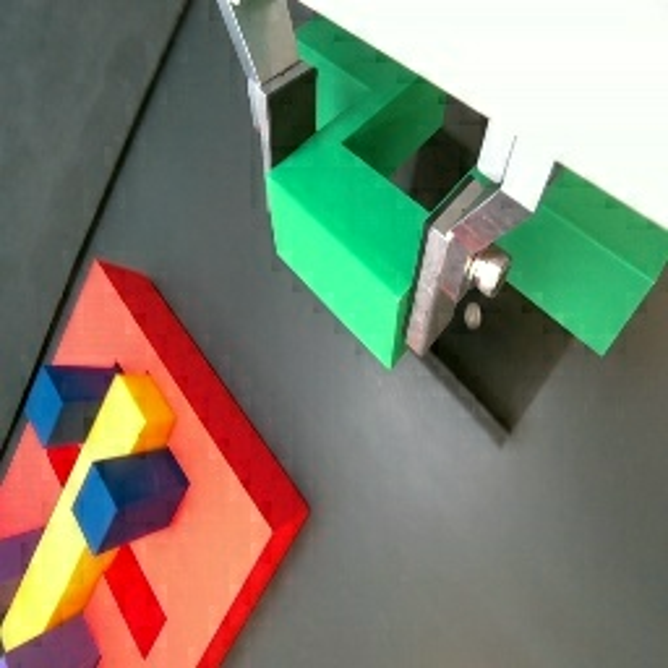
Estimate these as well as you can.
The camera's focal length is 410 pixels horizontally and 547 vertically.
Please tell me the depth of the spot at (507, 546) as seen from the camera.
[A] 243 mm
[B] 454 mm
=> A
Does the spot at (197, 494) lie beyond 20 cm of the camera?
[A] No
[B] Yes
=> B
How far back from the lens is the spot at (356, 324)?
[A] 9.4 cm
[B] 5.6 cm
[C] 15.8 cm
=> C
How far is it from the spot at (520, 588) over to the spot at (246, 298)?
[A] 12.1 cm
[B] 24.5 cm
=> B
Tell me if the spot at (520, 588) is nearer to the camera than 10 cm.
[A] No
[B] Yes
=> A
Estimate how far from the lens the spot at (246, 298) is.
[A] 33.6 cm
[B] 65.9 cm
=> A
